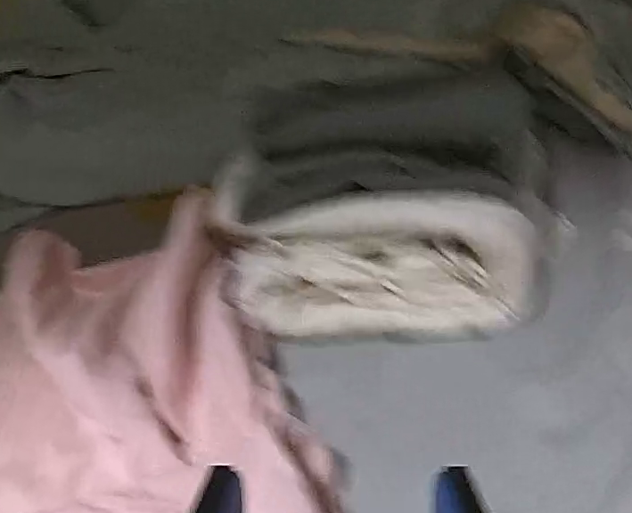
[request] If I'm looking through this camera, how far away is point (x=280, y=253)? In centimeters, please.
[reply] About 28.2 cm from the camera.
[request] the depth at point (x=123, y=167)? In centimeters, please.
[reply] 48.4 cm, roughly.
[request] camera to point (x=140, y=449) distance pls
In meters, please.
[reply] The depth is 0.212 m.
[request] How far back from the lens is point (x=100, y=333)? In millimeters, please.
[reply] Roughly 280 mm from the viewpoint.
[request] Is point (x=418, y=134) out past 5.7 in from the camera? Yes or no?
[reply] Yes
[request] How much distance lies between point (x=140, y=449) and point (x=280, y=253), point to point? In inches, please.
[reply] Around 4.8 in.
